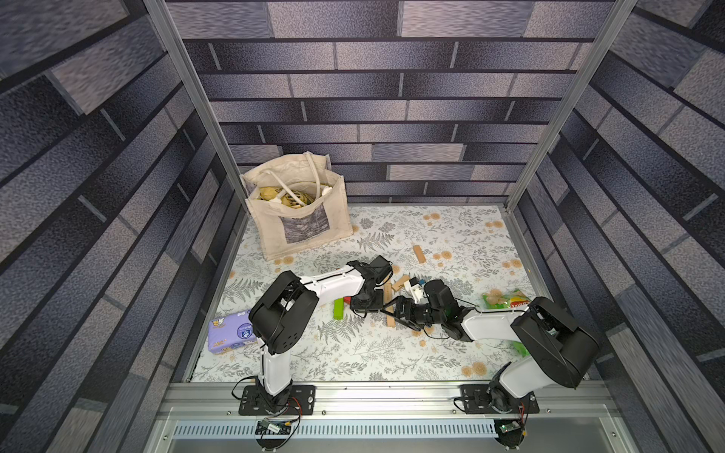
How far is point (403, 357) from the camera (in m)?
0.83
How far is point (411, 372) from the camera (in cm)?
80.4
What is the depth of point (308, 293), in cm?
50.6
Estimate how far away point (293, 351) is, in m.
0.84
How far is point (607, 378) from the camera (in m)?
0.78
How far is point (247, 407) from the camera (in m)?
0.74
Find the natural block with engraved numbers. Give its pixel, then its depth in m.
(388, 290), 0.961 m
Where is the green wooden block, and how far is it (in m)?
(338, 304), 0.914 m
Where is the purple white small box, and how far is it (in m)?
(225, 333), 0.824 m
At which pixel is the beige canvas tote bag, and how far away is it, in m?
(296, 202), 0.912 m
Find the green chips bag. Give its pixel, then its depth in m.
(494, 299), 0.880 m
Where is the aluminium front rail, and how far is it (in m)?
(368, 399), 0.773 m
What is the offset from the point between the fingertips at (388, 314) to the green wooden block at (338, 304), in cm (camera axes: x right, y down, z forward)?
-16.2, -2.1, 4.4
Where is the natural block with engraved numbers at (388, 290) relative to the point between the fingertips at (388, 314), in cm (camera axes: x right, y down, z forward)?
0.9, -5.6, 9.1
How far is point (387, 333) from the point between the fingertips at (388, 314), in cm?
6.4
